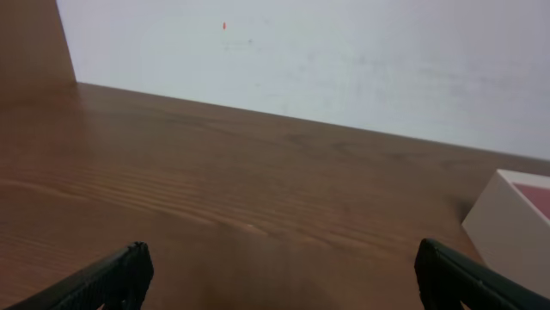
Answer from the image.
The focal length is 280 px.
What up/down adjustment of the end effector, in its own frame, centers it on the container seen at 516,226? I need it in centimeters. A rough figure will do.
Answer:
down by 11cm
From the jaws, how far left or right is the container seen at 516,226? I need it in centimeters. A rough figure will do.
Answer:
right by 24cm
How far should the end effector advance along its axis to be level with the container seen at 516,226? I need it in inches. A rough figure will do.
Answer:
6in
